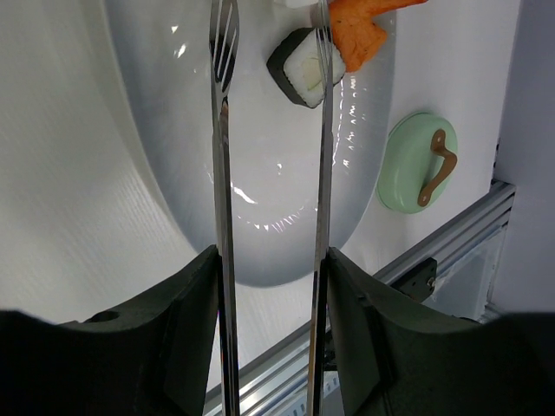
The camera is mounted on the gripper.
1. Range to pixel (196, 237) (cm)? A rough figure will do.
23
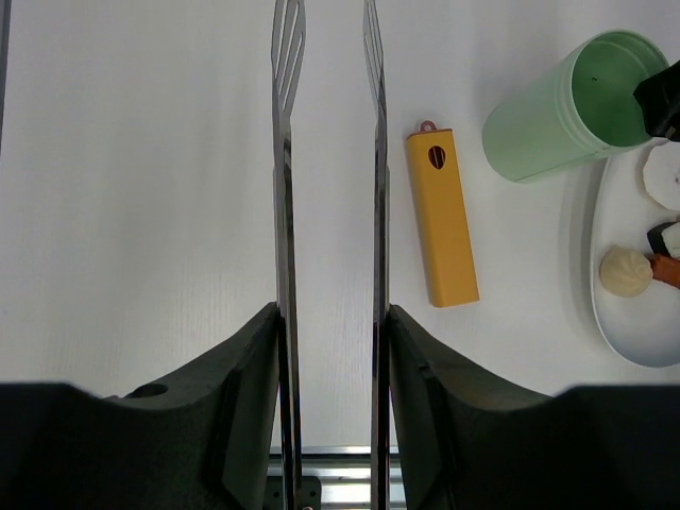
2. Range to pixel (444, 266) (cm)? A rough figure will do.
47
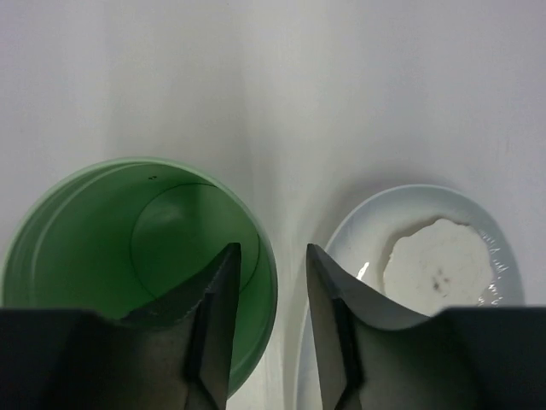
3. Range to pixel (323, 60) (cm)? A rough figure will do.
29
